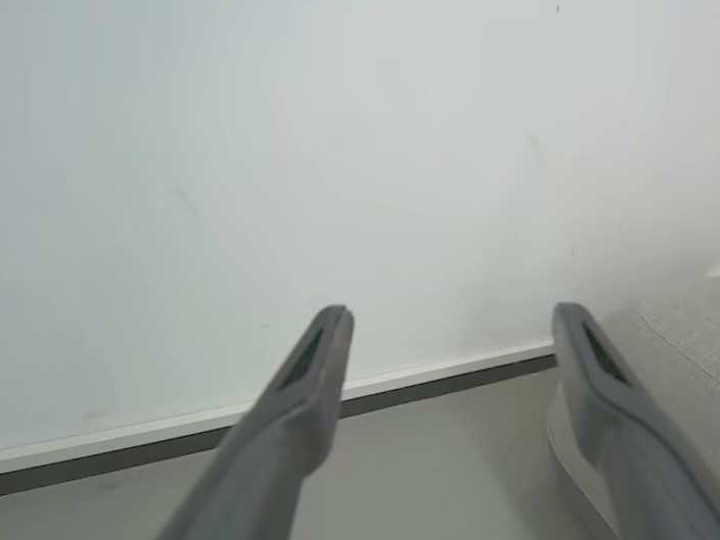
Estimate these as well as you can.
which one closer to camera, the spot at pixel (66, 179) or the spot at pixel (669, 87)?
(A) the spot at pixel (669, 87)
(B) the spot at pixel (66, 179)
=> B
What's the depth to the spot at pixel (84, 125)?
(A) 13.3 inches
(B) 18.9 inches
=> B
Tell me which of the spot at pixel (190, 234) and the spot at pixel (140, 427) is more distant from the lens.
(A) the spot at pixel (190, 234)
(B) the spot at pixel (140, 427)
=> B
How far away from the viewer does the spot at pixel (394, 539) sit?
(A) 12.9 inches
(B) 24.4 inches
=> B
